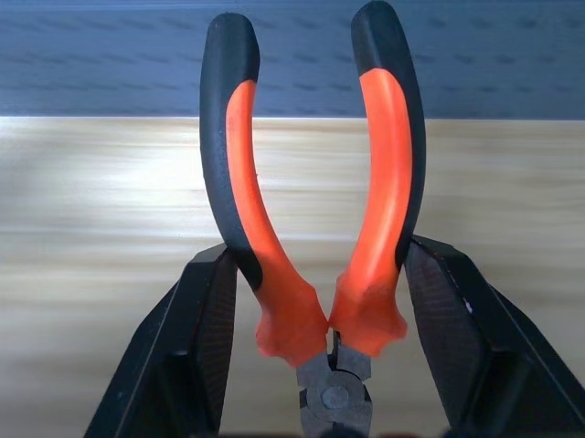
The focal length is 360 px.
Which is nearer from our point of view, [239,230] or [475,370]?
[475,370]

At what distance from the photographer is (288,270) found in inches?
3.53

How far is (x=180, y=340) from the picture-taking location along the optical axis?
63mm

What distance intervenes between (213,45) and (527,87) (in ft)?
0.823

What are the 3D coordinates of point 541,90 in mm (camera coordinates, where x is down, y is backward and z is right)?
(-91, -252, 179)

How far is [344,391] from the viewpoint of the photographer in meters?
0.087

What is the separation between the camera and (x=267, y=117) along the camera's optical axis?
28.1 centimetres

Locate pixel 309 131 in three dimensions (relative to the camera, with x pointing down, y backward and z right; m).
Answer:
(-0.067, -0.273, 0.016)

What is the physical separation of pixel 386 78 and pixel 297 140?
18.4cm

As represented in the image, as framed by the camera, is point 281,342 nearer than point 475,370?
No

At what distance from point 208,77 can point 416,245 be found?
66 mm

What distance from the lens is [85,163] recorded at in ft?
0.883

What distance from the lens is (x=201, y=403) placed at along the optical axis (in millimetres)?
67

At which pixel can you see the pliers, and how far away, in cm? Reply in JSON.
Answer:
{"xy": [380, 201], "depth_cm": 9.0}

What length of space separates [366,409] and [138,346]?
0.056 metres

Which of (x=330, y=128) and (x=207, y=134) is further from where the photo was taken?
(x=330, y=128)

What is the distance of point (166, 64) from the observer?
235 mm

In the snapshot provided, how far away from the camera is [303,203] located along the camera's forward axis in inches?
9.80
